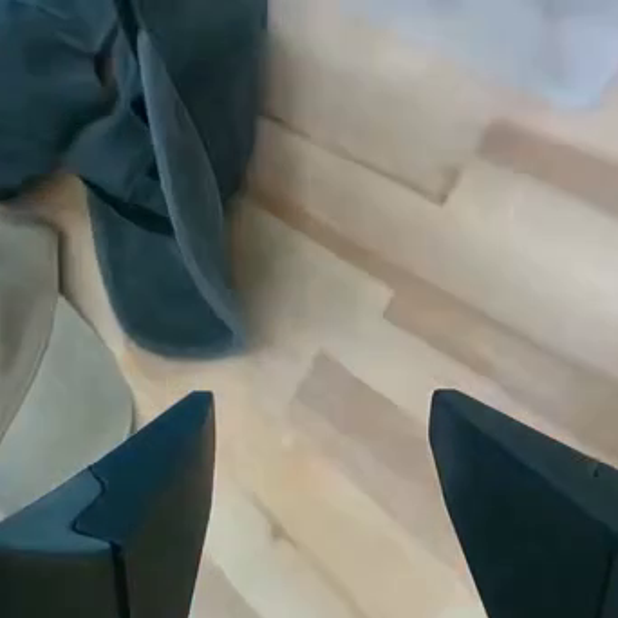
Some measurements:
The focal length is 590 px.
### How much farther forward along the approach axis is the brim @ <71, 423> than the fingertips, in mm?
Approximately 257 mm.

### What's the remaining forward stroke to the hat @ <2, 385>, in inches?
About 12.3 in along the axis.

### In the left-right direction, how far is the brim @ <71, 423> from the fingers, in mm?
154 mm left.

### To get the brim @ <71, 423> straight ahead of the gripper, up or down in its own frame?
It's down.

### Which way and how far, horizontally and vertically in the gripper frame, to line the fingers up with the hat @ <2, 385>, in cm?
Move 22.6 cm left and 14.8 cm down.

